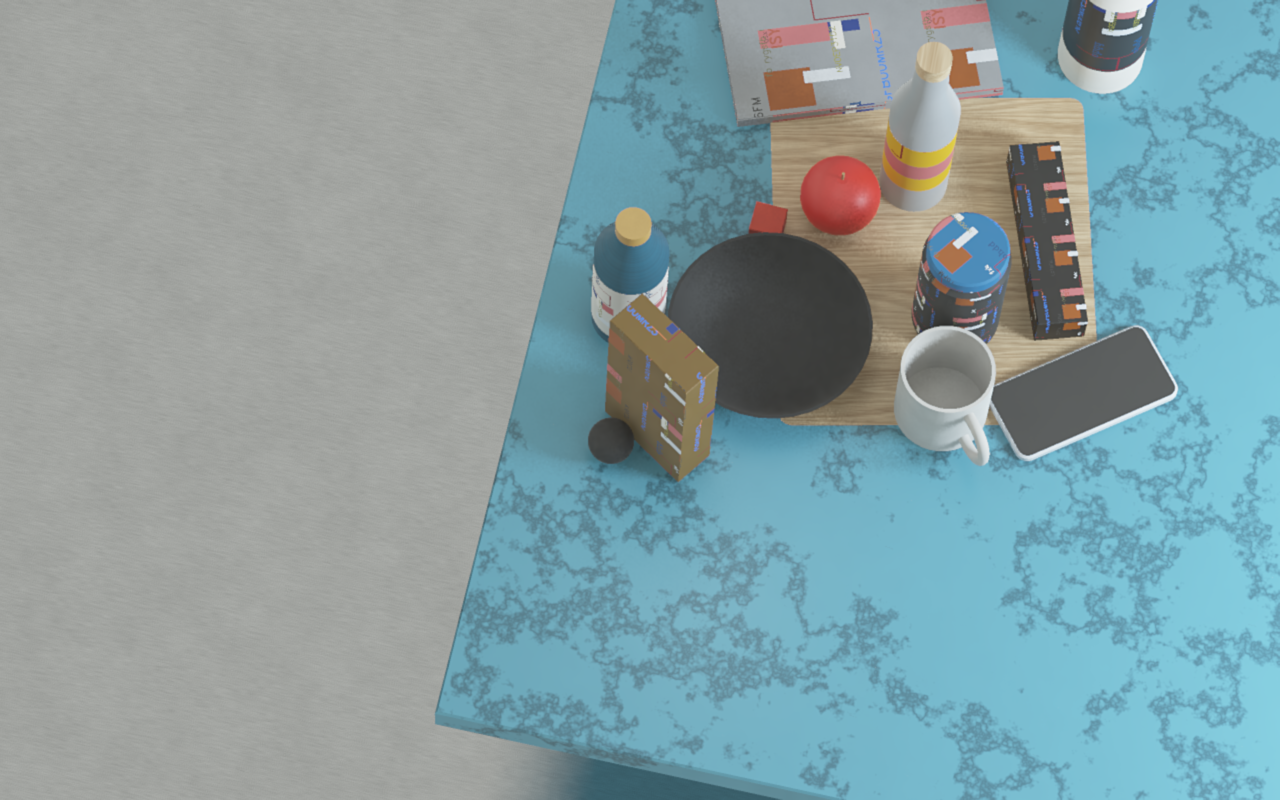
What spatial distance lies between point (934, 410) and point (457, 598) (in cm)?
89.8

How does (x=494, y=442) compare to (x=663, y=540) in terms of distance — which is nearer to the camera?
(x=663, y=540)

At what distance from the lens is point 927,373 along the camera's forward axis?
14.313ft

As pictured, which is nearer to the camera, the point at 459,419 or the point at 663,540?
the point at 663,540

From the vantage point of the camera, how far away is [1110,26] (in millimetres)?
4372

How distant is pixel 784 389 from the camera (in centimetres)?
435.2

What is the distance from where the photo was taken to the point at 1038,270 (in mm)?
4373

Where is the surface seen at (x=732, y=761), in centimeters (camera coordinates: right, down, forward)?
(7.7, 30.2, 421.6)

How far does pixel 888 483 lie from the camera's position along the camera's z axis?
4.324 m

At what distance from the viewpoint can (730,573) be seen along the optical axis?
4286 millimetres

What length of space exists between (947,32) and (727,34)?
19.6 centimetres

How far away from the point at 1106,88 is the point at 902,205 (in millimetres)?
219

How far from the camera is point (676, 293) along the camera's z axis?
4345 mm

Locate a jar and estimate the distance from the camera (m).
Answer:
[962, 276], 4.253 m

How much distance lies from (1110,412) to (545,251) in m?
0.994

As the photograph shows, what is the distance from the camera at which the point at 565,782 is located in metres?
4.952

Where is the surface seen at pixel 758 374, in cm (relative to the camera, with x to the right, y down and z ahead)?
(10.2, -2.2, 435.8)

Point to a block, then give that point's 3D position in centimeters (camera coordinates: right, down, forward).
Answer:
[768,218], at (11.2, -15.8, 439.2)
